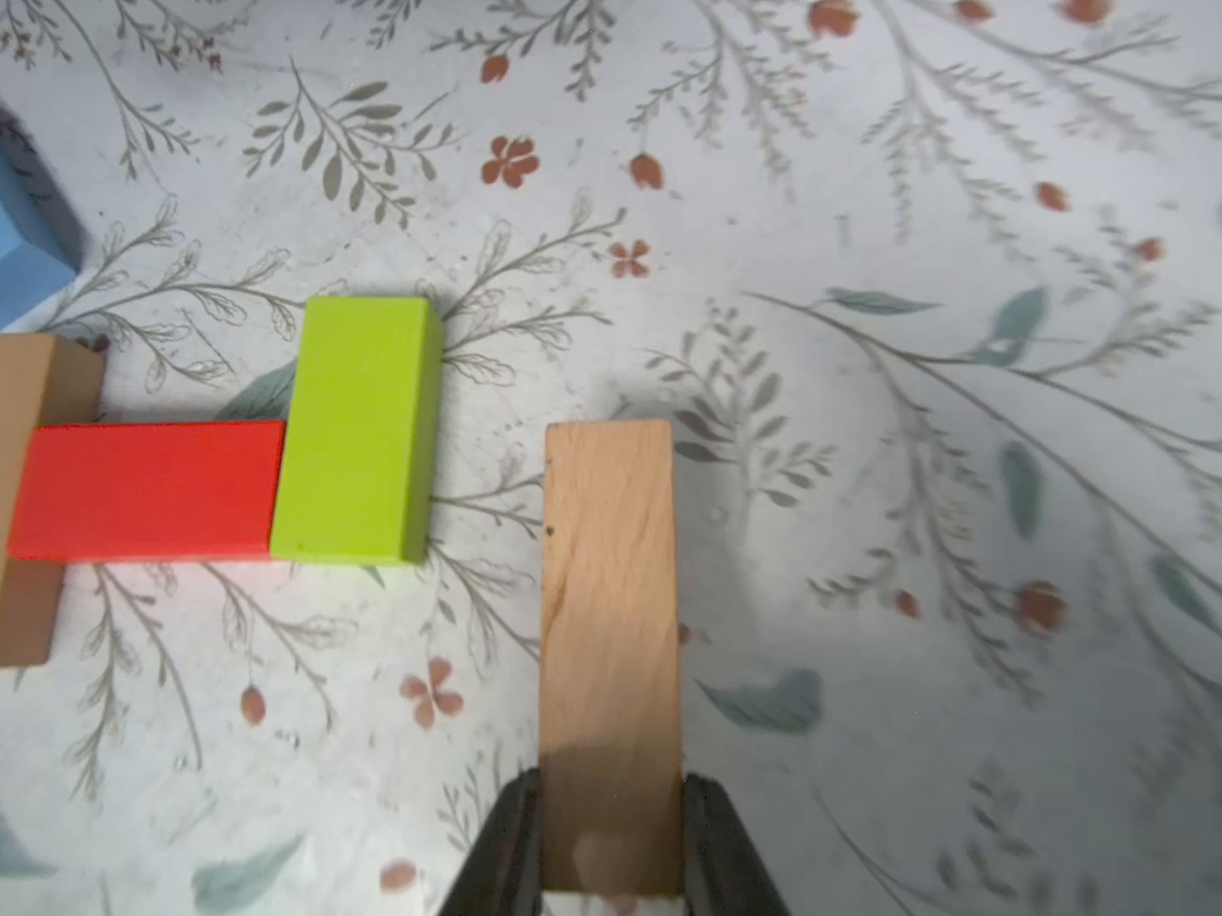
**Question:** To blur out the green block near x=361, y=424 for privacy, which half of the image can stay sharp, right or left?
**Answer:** Right

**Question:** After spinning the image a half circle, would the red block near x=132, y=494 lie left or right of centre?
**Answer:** Right

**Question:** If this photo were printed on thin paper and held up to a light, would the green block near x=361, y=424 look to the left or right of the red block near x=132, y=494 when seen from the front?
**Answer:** Right

